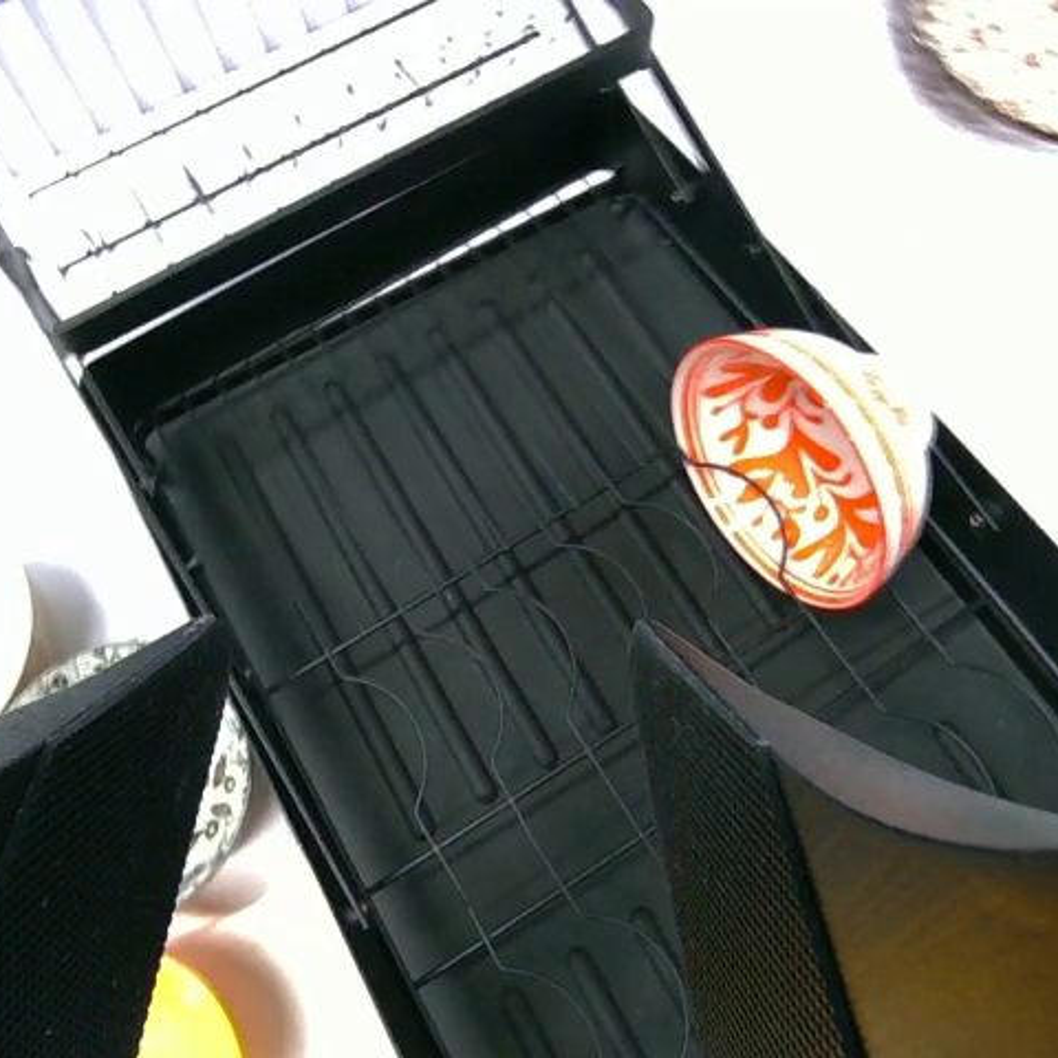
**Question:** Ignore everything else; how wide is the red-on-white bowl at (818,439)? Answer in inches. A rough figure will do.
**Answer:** Around 4 in, I'd say.

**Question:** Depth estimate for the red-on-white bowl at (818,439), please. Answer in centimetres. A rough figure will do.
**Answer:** 36 cm or so.

